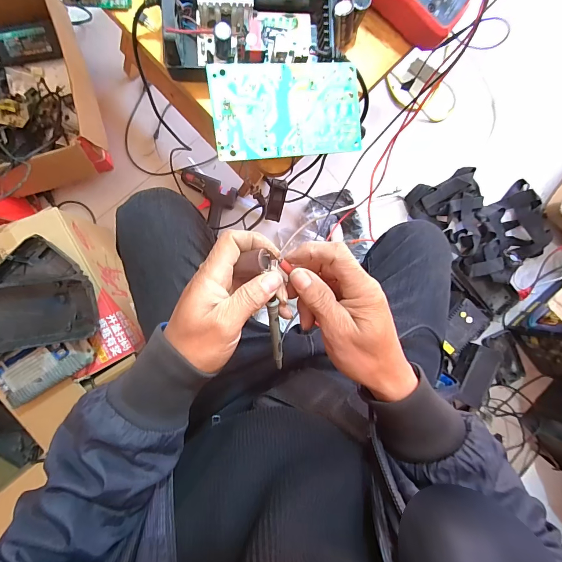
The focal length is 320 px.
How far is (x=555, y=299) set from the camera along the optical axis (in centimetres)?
85.9

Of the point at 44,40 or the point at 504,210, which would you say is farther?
the point at 504,210

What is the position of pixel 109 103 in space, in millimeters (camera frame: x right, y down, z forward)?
(-464, -479, 842)

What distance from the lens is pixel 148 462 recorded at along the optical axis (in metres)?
0.269

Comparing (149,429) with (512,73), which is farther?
(512,73)

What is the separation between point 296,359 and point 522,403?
3.102ft

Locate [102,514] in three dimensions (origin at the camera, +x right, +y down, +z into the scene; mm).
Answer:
(-149, 193, 263)

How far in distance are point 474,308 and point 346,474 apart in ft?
2.680

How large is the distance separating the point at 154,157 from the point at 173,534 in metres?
0.872

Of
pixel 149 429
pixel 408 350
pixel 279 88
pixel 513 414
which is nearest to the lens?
pixel 149 429

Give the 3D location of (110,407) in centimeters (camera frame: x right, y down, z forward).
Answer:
(-14.1, 10.4, 26.1)

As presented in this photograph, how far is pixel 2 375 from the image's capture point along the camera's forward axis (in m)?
0.526

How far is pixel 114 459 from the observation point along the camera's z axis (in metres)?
0.259

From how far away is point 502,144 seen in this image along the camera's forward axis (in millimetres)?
1009

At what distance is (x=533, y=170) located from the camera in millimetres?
1016

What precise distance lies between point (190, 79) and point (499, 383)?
3.746ft

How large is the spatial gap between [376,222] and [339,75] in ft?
2.279

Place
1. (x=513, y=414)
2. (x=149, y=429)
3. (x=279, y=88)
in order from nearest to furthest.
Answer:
(x=149, y=429) < (x=279, y=88) < (x=513, y=414)

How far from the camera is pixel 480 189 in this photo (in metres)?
0.999

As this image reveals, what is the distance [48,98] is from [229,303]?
86.4 cm

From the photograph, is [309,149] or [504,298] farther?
[504,298]

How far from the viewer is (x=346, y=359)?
0.279 m

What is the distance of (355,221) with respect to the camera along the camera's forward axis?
90.8 centimetres
